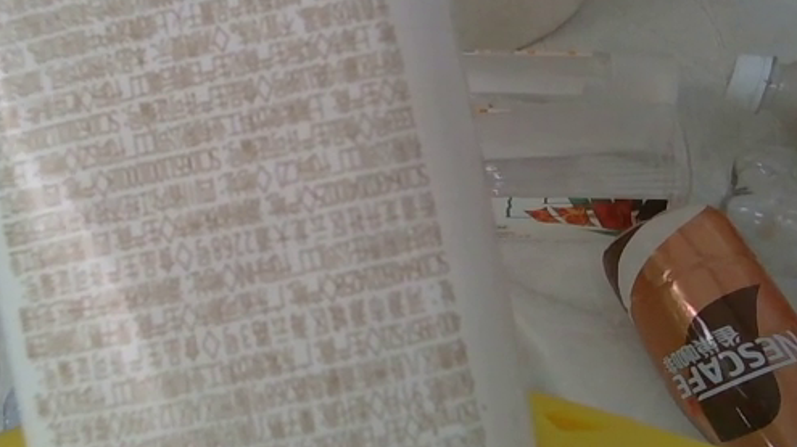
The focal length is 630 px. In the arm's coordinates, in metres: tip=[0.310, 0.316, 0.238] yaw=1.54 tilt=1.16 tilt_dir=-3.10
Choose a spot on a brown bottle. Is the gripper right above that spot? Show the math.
Brown bottle: at (736, 357)
Where the gripper would land: (326, 425)
Error right in the picture ~ 0.136 m
Error up in the picture ~ 0.072 m
Picture right, in the arm's axes = (cos(yaw), sin(yaw)) = (cos(1.54), sin(1.54)) = (0.031, 1.000)
Picture up, in the arm's axes = (-sin(yaw), cos(yaw)) = (-1.000, 0.031)
Move = error right * picture right + error up * picture up = 0.136 * (0.031, 1.000) + 0.072 * (-1.000, 0.031) = (-0.068, 0.138) m
Goal = tip + move = (0.310, 0.316) + (-0.068, 0.138) = (0.242, 0.454) m
Distance to move = sqrt((-0.068)**2 + 0.138**2) = 0.154 m
Lined up (within 0.02 m)? 0.154 >= 0.02, so no
